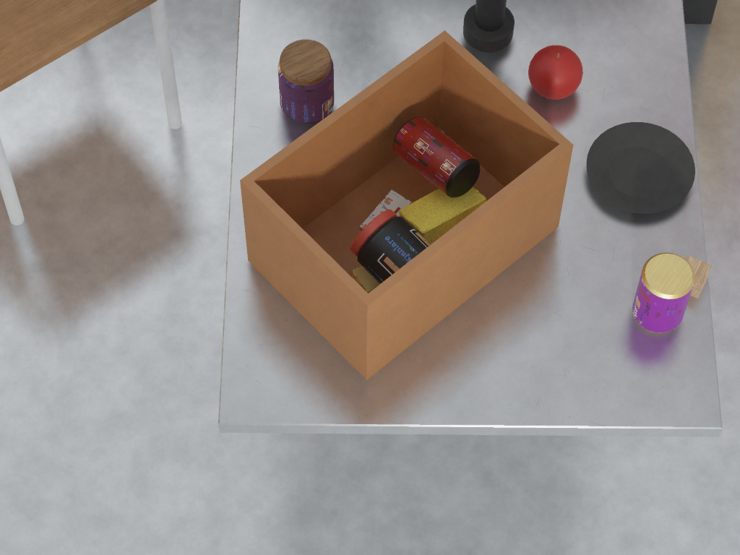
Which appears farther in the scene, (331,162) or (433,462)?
(433,462)

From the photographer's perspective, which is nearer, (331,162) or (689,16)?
(331,162)

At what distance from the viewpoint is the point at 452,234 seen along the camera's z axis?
2.53 m

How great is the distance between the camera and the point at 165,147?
3840mm

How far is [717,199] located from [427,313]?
1.31m

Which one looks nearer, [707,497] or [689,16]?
[707,497]

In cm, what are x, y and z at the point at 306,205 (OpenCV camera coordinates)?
(-9.3, -10.4, 273.6)

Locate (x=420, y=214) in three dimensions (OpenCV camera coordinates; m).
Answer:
(0.072, -0.089, 2.702)

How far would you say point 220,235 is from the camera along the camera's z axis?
374.0 centimetres

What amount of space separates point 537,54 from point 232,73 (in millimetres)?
1198

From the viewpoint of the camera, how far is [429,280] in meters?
2.57

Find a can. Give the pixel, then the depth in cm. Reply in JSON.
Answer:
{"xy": [436, 157], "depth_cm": 268.1}

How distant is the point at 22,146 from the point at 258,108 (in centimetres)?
109.1

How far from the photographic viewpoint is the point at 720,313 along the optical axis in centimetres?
366.2

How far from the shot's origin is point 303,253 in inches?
100.25

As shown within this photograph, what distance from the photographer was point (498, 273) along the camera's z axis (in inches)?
108.12

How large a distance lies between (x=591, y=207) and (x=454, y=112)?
0.813 ft

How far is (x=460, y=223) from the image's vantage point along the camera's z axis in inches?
99.85
